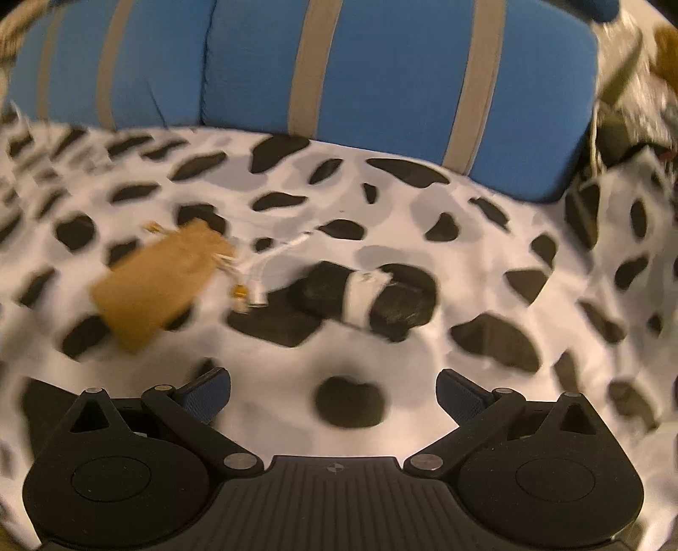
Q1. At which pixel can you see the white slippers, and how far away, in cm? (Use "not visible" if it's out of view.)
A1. not visible

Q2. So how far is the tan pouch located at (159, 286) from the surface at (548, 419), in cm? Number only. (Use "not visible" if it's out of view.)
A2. 25.7

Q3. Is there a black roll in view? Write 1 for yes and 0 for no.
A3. 1

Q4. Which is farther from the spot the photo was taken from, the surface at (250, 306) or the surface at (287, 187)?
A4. surface at (287, 187)

